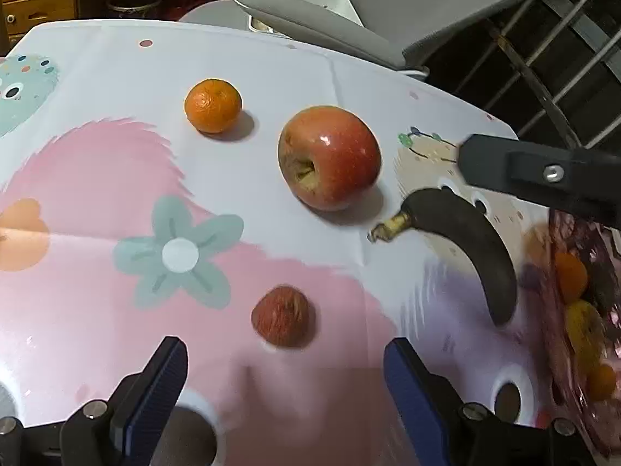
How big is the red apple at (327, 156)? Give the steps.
Physical size ≈ 6.1 cm
Opposite edges: (293, 117), (361, 194)
Size in pixels = √((361 - 293)² + (194 - 117)²) = 103 px
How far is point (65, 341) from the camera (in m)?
0.150
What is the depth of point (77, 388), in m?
0.142
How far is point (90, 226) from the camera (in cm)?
17.9
